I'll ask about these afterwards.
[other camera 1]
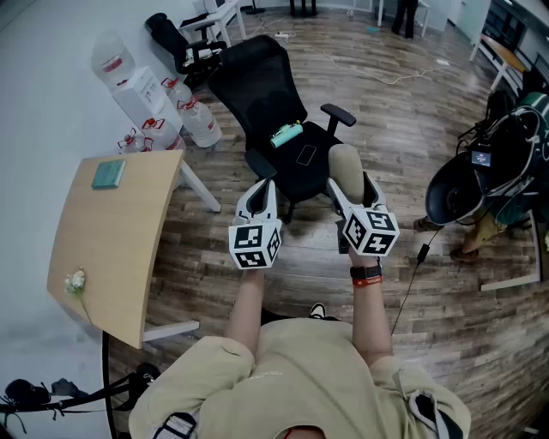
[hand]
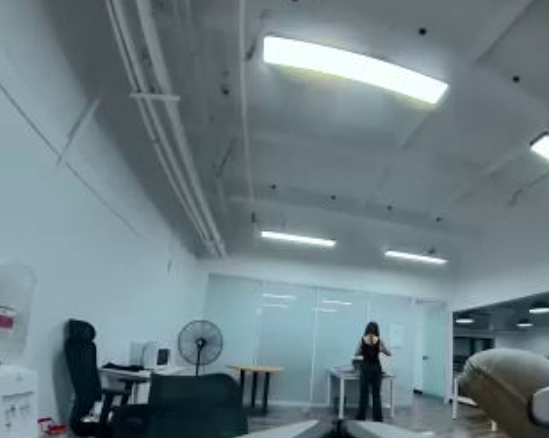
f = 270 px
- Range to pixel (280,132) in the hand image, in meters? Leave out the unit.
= 3.92
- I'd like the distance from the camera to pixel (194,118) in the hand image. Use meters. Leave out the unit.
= 3.69
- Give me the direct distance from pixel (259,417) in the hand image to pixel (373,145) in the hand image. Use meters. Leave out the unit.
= 4.45
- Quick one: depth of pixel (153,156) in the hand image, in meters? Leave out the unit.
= 3.38
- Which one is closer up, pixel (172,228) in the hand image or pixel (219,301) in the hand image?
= pixel (172,228) in the hand image
